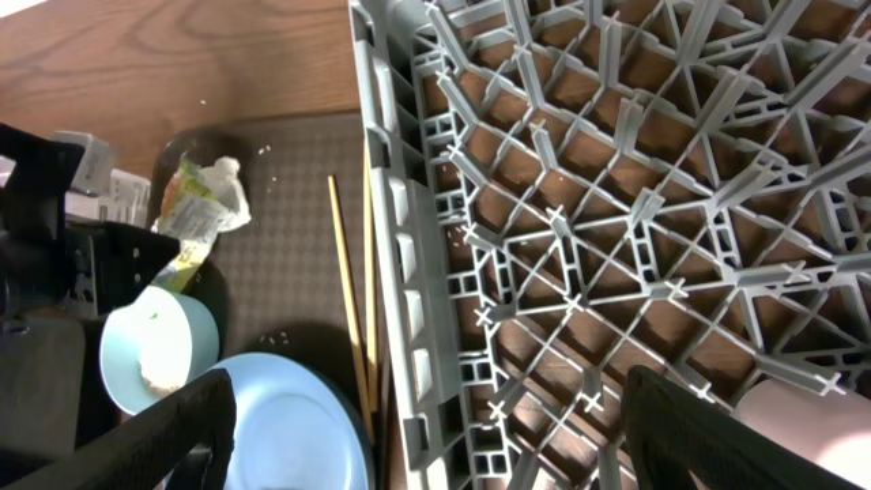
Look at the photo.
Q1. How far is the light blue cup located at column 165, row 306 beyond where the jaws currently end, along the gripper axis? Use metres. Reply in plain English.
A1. The fingertips would draw level with the light blue cup located at column 165, row 306 after a forward move of 0.289m.

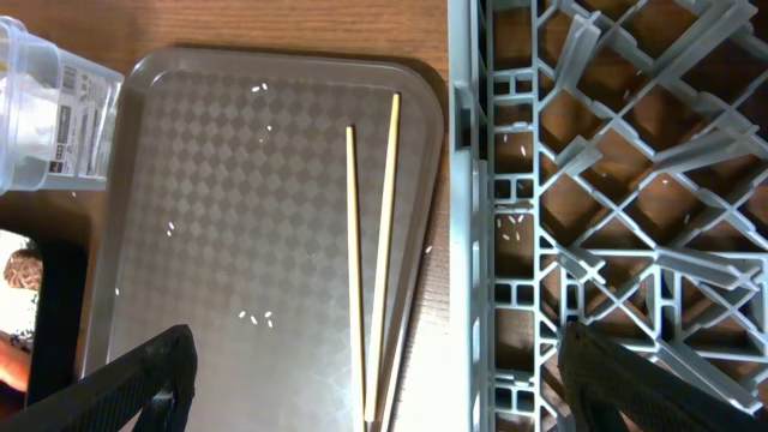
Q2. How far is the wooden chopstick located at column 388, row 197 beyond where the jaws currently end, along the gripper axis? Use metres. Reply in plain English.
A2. The fingertips would draw level with the wooden chopstick located at column 388, row 197 after a forward move of 0.191m.

